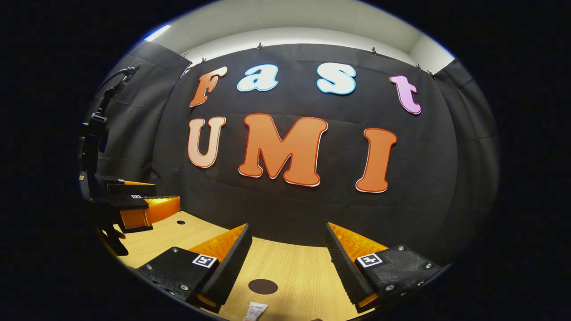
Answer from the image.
line length the surface at (188, 183) to the surface at (306, 185) (centimeters) ... 60.5
the surface at (169, 142) camera depth (centimeters) ... 66.3
the surface at (291, 110) depth estimate (centimeters) ... 53.6
sensor-to-surface at (236, 79) distance (centimeters) ... 60.9
